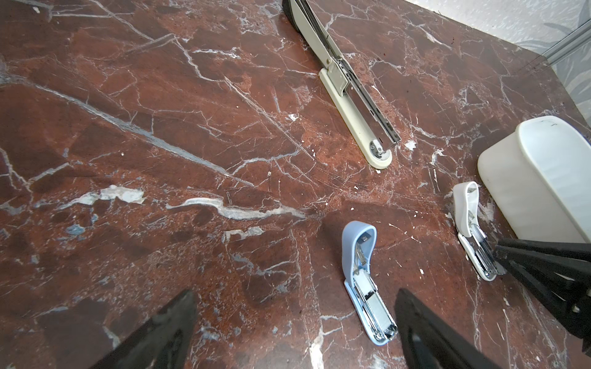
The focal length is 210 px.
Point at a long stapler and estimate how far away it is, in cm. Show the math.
Position in the image: (471, 235)
Opposite edges: (458, 183), (490, 281)
Apparent span = √((490 − 458)² + (281 − 183)²) = 103 px
True span ≈ 11.5 cm
Depth = focal length × true span / apparent span = 210 × 11.5 / 103 = 23.4 cm
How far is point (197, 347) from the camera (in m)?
0.152
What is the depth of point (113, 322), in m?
0.145
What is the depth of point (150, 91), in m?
0.215
